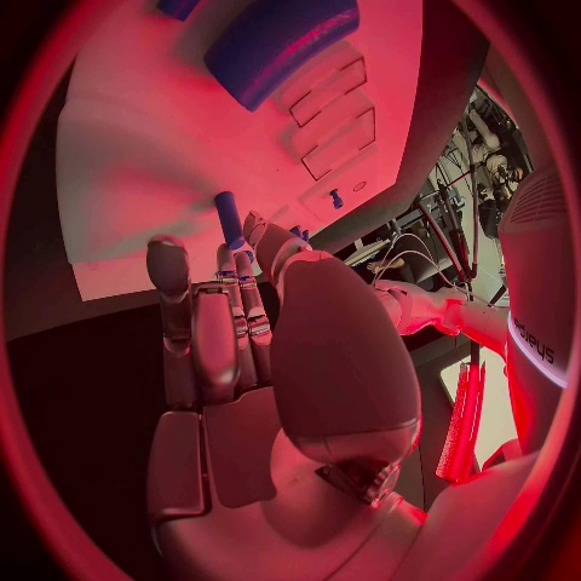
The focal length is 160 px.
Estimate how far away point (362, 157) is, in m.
0.15
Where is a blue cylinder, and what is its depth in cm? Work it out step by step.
Pixel: (224, 202)
Endpoints: (222, 193), (237, 248)
Apparent size = sqrt((237 - 222)**2 + (248 - 193)**2) = 57 px
Physical size ~ 4.1 cm
Distance = focal length * physical size / apparent size = 160 * 4.1 / 57 = 11.5 cm
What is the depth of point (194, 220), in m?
0.14
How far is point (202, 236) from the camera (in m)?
0.17
